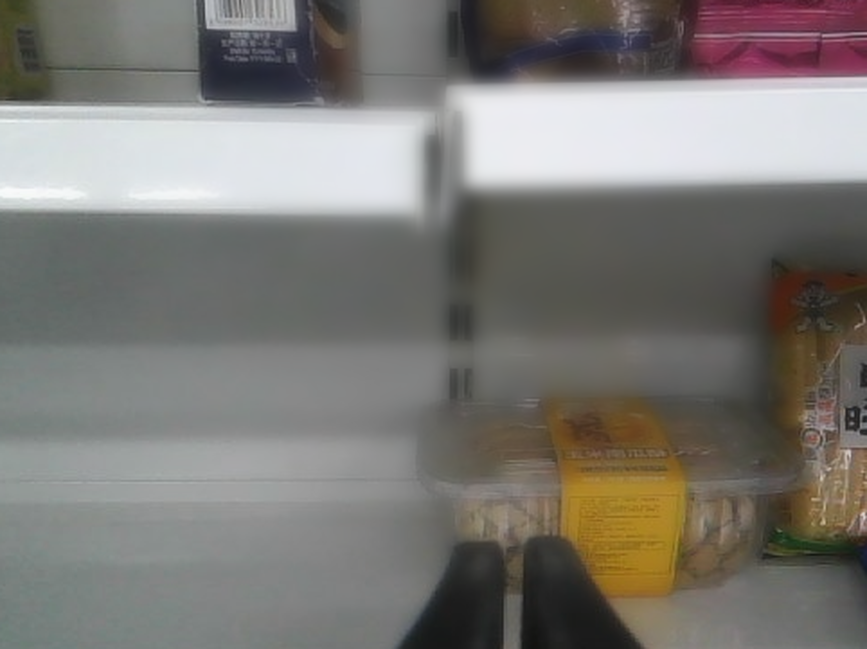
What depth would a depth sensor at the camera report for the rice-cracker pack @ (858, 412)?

60.2 cm.

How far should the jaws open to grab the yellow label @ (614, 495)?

7.2 cm.

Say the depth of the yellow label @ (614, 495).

51.9 cm.

